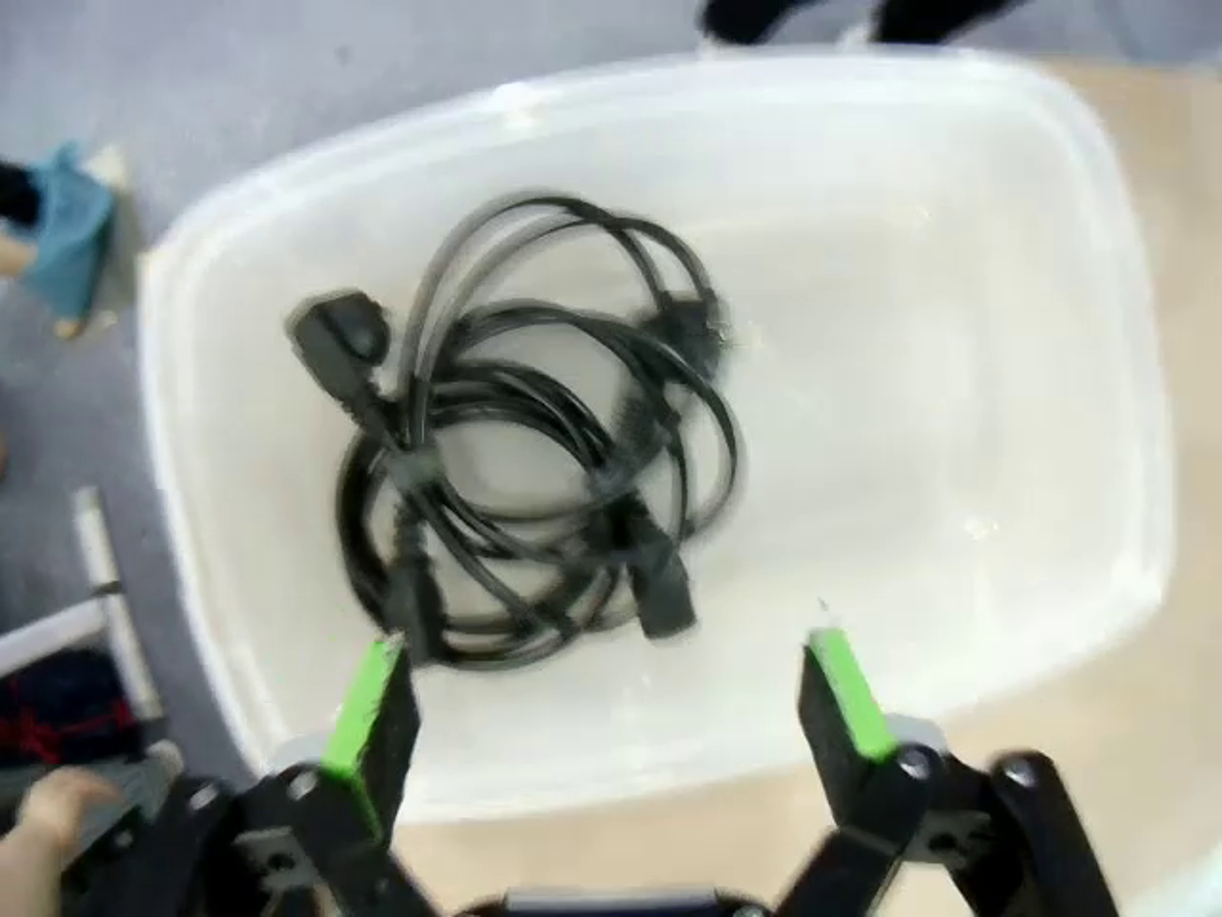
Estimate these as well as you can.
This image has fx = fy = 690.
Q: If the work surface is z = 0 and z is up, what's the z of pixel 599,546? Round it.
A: 4 cm
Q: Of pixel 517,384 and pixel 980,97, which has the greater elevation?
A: Pixel 980,97
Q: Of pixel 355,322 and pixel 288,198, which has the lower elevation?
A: Pixel 355,322
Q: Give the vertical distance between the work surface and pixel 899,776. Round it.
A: 22 cm
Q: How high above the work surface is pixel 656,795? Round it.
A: 0 cm
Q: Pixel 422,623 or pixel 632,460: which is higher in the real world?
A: Pixel 422,623
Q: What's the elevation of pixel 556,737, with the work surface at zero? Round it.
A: 0 cm
